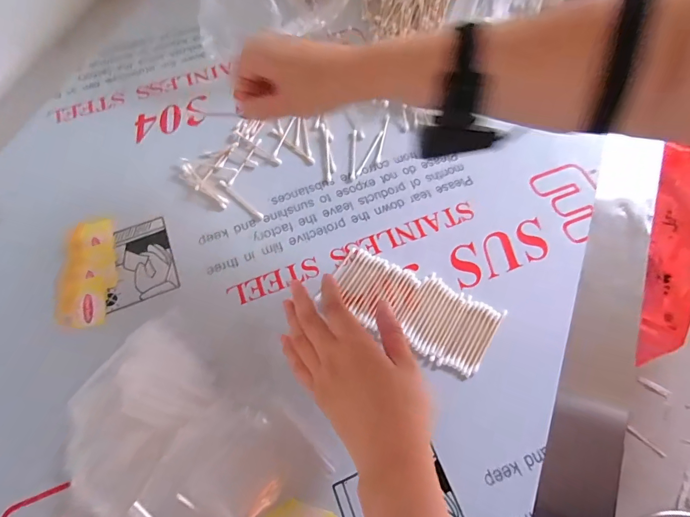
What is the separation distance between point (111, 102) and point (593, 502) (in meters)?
0.748

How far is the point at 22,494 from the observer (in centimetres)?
34.9

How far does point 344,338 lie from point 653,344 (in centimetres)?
60.7

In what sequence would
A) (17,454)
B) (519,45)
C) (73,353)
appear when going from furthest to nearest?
(73,353) → (17,454) → (519,45)

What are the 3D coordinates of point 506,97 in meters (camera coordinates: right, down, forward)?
(0.123, -0.123, 0.298)

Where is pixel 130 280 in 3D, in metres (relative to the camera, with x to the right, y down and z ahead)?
(-0.223, 0.023, 0.406)

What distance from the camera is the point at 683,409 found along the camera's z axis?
2.556 ft

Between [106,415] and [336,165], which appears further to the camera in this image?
[336,165]

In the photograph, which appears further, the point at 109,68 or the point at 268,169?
the point at 109,68

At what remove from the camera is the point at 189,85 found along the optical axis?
1.677 ft

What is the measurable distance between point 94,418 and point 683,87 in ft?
1.621

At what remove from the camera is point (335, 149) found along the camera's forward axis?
1.527 ft

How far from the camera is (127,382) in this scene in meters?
0.345

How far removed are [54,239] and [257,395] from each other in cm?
34.6

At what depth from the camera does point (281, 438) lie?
1.115ft

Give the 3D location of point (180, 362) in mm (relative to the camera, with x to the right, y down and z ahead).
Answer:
(-151, 96, 358)

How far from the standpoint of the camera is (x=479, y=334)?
0.375m

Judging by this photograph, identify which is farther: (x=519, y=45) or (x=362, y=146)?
(x=362, y=146)

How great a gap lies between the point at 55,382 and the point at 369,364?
1.204ft

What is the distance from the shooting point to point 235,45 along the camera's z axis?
1.672ft

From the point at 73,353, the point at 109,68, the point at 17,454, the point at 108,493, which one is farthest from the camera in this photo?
the point at 109,68

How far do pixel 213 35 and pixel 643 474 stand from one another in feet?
3.418

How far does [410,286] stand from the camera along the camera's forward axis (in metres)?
0.395
